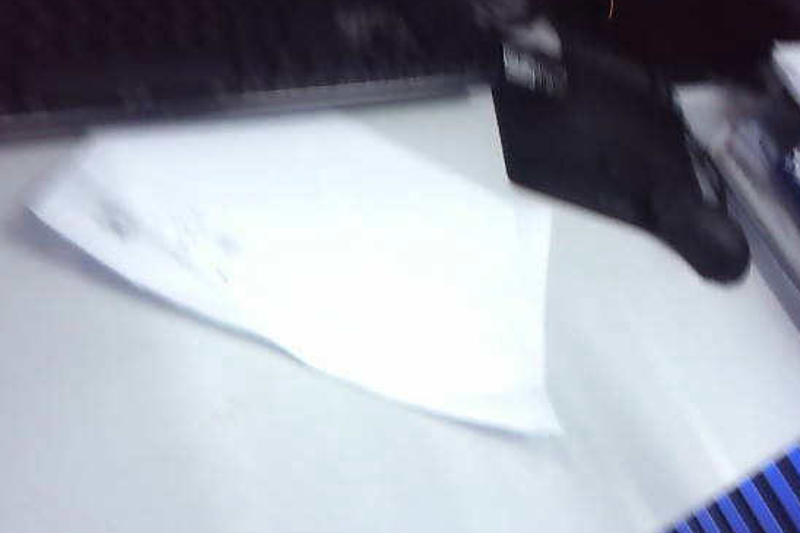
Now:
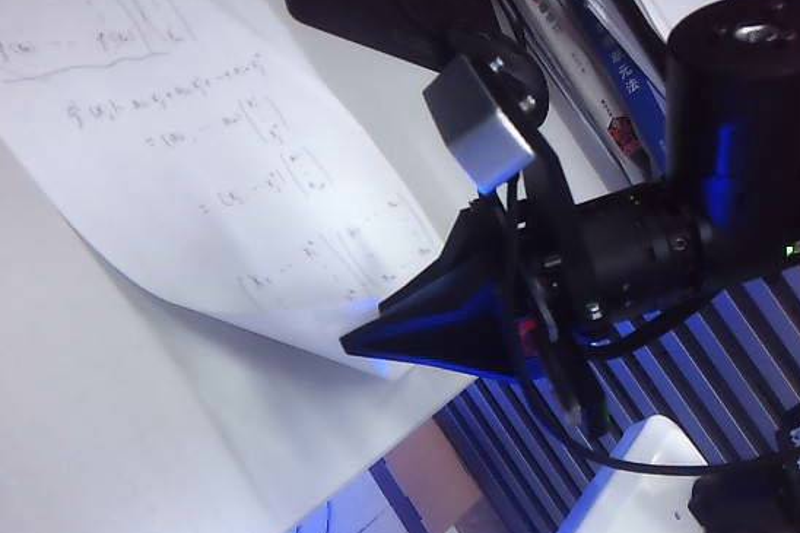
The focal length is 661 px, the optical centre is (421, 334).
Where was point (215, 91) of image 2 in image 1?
[443, 243]
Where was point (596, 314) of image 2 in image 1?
moved
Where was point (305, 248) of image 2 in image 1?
[506, 385]
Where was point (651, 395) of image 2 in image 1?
out of view
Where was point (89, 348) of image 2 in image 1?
[325, 455]
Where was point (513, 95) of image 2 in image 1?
moved
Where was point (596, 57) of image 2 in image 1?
out of view
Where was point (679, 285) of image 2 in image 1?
moved
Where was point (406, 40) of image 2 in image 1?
[609, 200]
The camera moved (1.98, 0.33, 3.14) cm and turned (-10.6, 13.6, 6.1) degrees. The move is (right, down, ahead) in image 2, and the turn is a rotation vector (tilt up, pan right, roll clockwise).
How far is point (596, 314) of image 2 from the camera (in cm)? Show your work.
In image 1: it moved, so can't triangulate
Depth by eye ≈ 26.8 cm
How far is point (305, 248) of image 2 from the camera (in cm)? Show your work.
In image 1: (506, 385)
Lens distortion: small
Corrected for the turn = (506, 385) rotated by (10.6, -13.6, -6.1) degrees = (347, 261)
Parallax in x = 347 - 305 = 42 px
Pixels from centre = 347 - 421 = -74 px
Depth = (focal length · move right - pixels from centre · move ahead) / parallax = (661 · 1.98 - (-74) · 3.14) / 42 = (1308.78 - (-232.36)) / 42 = 1541.14 / 42 = 36.7 cm
